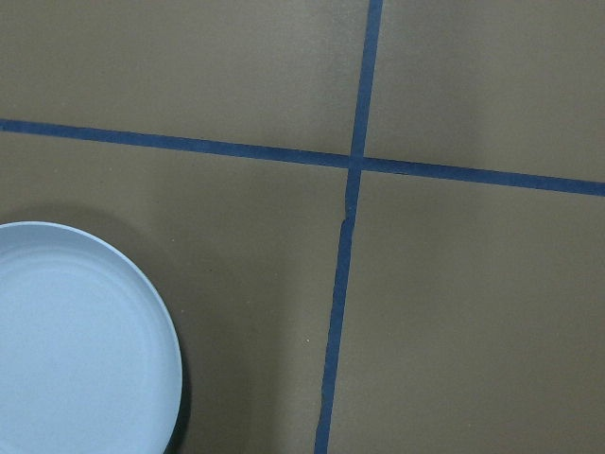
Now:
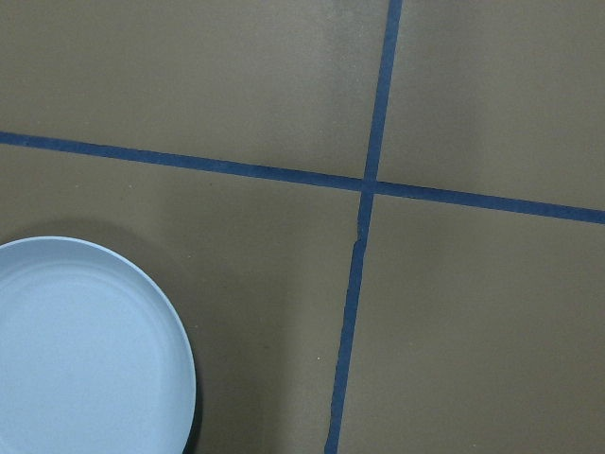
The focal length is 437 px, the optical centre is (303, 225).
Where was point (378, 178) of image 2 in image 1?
[365, 154]
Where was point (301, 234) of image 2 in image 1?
[287, 214]
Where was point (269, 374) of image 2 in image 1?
[258, 357]
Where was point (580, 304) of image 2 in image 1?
[575, 279]
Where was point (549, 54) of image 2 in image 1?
[539, 22]
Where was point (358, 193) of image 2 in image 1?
[345, 170]
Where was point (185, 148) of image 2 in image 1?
[166, 129]
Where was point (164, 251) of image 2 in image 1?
[147, 234]
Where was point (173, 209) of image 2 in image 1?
[155, 191]
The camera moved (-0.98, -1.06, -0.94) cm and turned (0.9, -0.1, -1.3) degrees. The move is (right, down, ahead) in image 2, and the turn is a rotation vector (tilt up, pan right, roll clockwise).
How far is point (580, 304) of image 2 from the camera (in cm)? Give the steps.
Match in image 1: (575, 279)
Lens distortion: small
With the camera's turn undone = (575, 279) rotated by (-0.9, 0.1, 1.3) degrees = (575, 292)
Parallax in y = 292 - 304 = -12 px
Pixels from centre = 292 - 225 = 67 px
Depth = (focal length * move down - pixels from centre * move ahead) / parallax = (437 * (-1.06) - 67 * (-0.94)) / (-12) = (-463.22 - (-62.98)) / (-12) = -400.24 / (-12) = 33.4 cm
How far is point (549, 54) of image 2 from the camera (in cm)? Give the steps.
Match in image 1: (539, 22)
Lens distortion: small
With the camera's turn undone = (539, 22) rotated by (-0.9, 0.1, 1.3) degrees = (543, 35)
Parallax in y = 35 - 54 = -19 px
Pixels from centre = 35 - 225 = -190 px
Depth = (focal length * move down - pixels from centre * move ahead) / parallax = (437 * (-1.06) - (-190) * (-0.94)) / (-19) = (-463.22 - 178.6) / (-19) = -641.82 / (-19) = 33.8 cm
